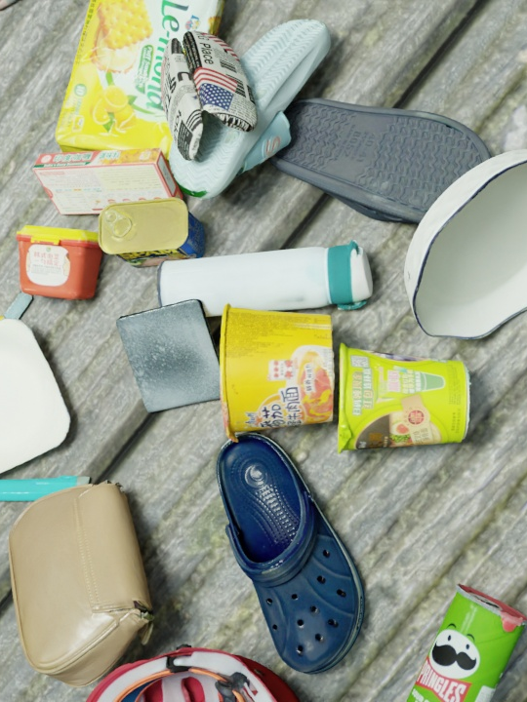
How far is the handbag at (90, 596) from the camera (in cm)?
94.5
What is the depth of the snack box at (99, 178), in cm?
101.2
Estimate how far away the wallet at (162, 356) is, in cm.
97.7
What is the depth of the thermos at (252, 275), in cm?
96.1
